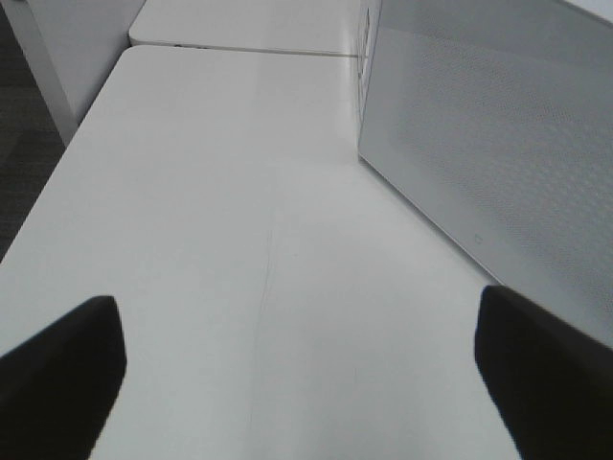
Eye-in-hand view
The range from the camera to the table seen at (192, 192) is 51.9 centimeters.
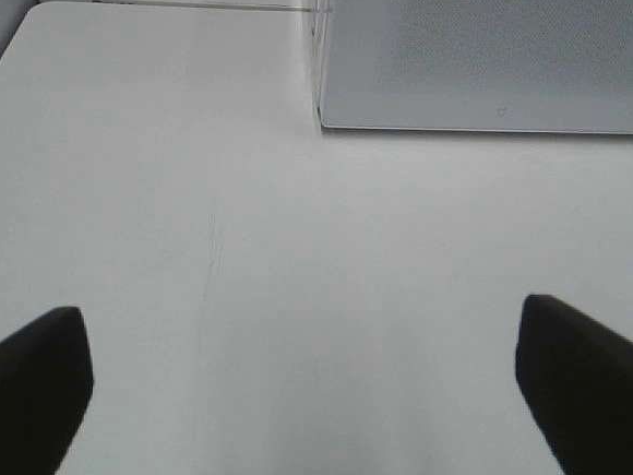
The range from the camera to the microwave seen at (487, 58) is 47.3 centimeters.
